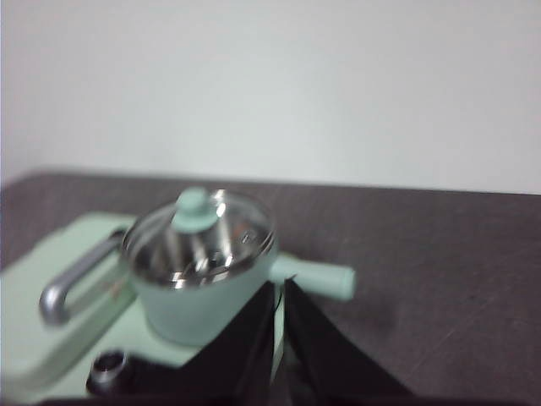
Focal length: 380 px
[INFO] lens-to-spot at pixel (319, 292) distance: 368 mm
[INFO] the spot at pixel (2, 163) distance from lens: 1093 mm
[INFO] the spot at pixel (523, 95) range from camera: 618 mm
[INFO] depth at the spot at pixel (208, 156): 867 mm
